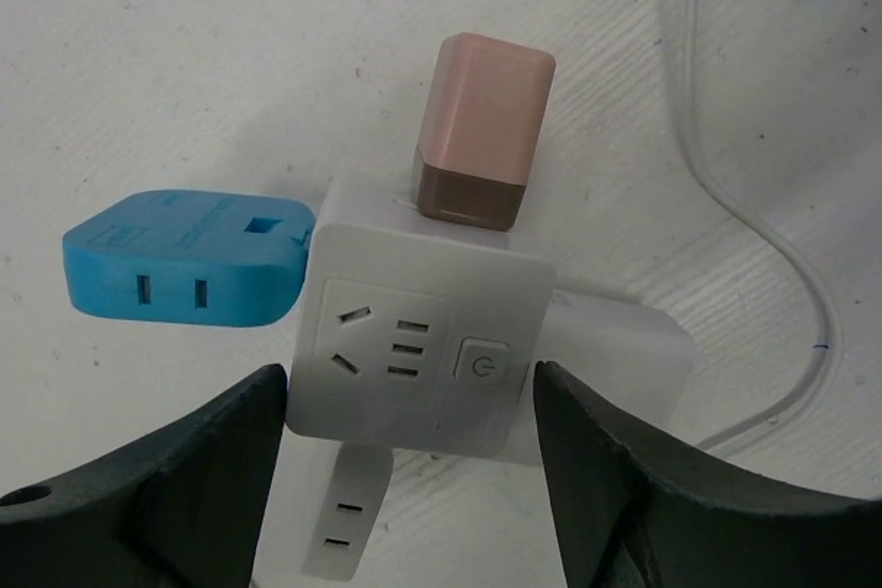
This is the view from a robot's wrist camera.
<question>is the blue plug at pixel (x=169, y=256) close enough for the fingertips if they can only reach 3 centimeters? True or false?</question>
<answer>false</answer>
<question>Does the white cube socket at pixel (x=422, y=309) lie within 1 centimeter of the gripper's fingertips in a direct line? True or false?</question>
<answer>false</answer>
